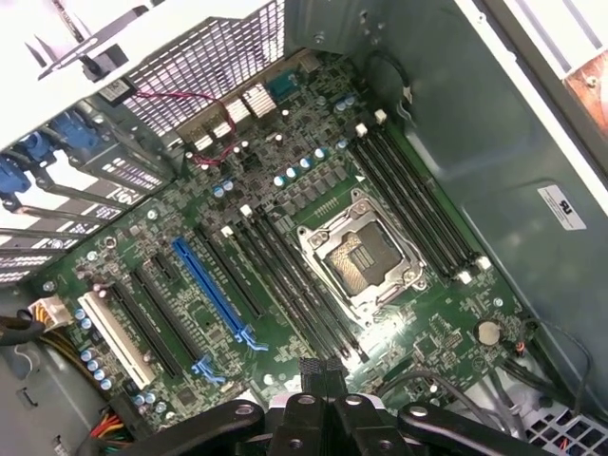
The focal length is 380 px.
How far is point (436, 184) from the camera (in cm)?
32.5
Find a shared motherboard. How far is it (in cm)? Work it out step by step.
Pixel: (319, 244)
Endpoints: (129, 397), (435, 184)
Apparent size = √((435 - 129)² + (397 - 184)²) = 373 px
Real size ≈ 30.9 cm
Depth = focal length × real size / apparent size = 380 × 30.9 / 373 = 31.5 cm
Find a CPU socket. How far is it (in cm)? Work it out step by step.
Pixel: (357, 251)
Endpoints: (336, 216), (392, 299)
Apparent size = √((392 - 336)² + (299 - 216)²) = 100 px
Real size ≈ 8.3 cm
Depth = focal length × real size / apparent size = 380 × 8.3 / 100 = 31.5 cm
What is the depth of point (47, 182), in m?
0.20
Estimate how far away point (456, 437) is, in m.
0.09
